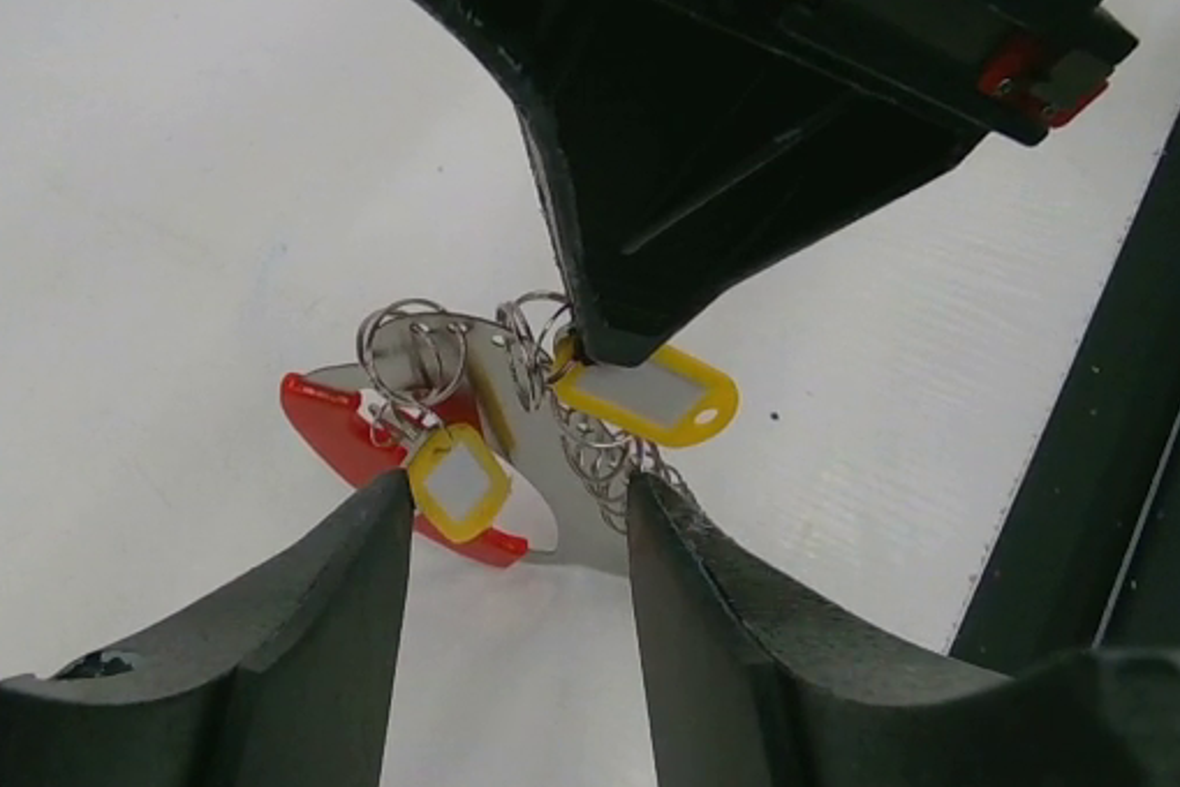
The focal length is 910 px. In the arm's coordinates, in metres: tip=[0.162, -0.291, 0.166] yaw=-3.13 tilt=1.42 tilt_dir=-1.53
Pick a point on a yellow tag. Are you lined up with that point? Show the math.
Yellow tag: at (456, 475)
Going straight down, the gripper lands at: (629, 694)
Offset right in the picture ≈ -0.027 m
Offset up in the picture ≈ 0.031 m
Picture right, in the arm's axes = (cos(yaw), sin(yaw)) = (cos(-3.13), sin(-3.13)) = (-1.000, -0.012)
Picture up, in the arm's axes = (-sin(yaw), cos(yaw)) = (0.012, -1.000)
Move = offset right × picture right + offset up × picture up = -0.027 × (-1.000, -0.012) + 0.031 × (0.012, -1.000) = (0.027, -0.031) m
Target = tip + move = (0.162, -0.291) + (0.027, -0.031) = (0.189, -0.322) m
Length of the move = √(0.027² + (-0.031)²) = 0.041 m
Lined up (within 0.02 m)? 0.041 ≥ 0.02, so no
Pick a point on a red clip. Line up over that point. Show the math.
Red clip: at (322, 413)
Going straight down, the gripper lands at: (629, 694)
Offset right in the picture ≈ -0.062 m
Offset up in the picture ≈ 0.052 m
Picture right, in the arm's axes = (cos(yaw), sin(yaw)) = (cos(-3.13), sin(-3.13)) = (-1.000, -0.012)
Picture up, in the arm's axes = (-sin(yaw), cos(yaw)) = (0.012, -1.000)
Move = offset right × picture right + offset up × picture up = -0.062 × (-1.000, -0.012) + 0.052 × (0.012, -1.000) = (0.063, -0.051) m
Target = tip + move = (0.162, -0.291) + (0.063, -0.051) = (0.225, -0.342) m
Length of the move = √(0.063² + (-0.051)²) = 0.081 m
Lined up before the move (within 0.02 m)? 0.081 ≥ 0.02, so no
